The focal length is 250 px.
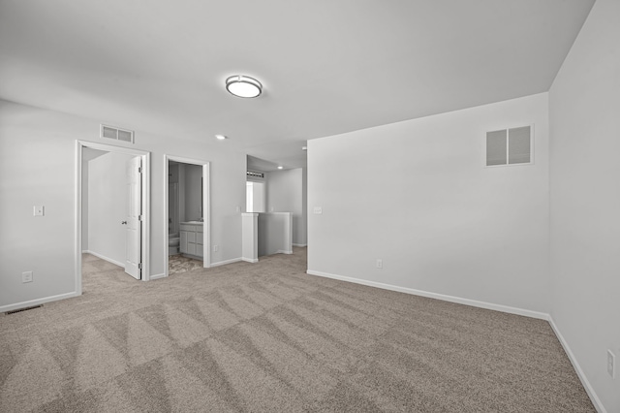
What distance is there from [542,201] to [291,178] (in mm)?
6301

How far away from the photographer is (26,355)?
203 cm

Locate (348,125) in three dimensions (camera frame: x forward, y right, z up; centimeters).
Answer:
(386, 60, 127)

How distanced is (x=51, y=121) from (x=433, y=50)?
456 centimetres

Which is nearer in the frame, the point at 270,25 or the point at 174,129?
the point at 270,25

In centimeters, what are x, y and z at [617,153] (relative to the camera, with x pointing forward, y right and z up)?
(133, 166, 29)

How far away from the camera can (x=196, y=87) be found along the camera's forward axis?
2.62 m

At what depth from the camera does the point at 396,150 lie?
12.1 feet

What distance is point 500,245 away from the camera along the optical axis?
9.61 feet

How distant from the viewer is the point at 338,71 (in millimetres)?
2322

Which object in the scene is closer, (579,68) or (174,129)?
(579,68)

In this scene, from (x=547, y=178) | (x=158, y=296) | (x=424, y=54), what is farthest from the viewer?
(x=158, y=296)

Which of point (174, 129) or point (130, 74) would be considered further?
point (174, 129)

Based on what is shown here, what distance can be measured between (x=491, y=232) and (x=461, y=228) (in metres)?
0.31

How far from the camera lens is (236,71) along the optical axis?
2.31 meters

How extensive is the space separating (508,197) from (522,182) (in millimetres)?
209

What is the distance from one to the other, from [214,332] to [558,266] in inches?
132

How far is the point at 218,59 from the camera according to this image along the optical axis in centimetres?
213

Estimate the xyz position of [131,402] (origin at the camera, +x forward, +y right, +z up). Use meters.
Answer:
(1.51, -1.09, -1.20)

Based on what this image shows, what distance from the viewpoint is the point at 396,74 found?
2.37 m

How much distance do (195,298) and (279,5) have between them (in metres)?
3.35

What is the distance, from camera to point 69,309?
2971 mm

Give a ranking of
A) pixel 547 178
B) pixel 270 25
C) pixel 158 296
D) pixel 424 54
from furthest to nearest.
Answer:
pixel 158 296 → pixel 547 178 → pixel 424 54 → pixel 270 25
